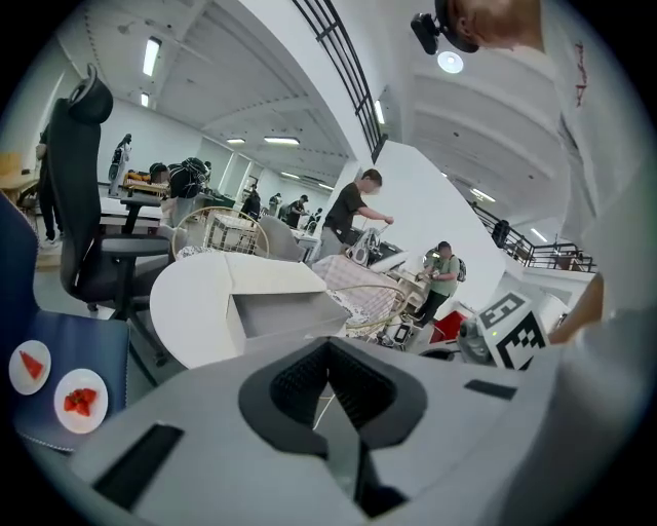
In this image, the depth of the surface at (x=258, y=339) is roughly 0.2m.
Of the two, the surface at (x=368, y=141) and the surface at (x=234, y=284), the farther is the surface at (x=368, y=141).
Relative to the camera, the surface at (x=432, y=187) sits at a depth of 3.1m.
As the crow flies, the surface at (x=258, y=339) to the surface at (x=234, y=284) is 0.1m.
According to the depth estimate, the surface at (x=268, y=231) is 1.1m from the camera.
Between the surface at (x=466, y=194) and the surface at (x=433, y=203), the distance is 5.5m.
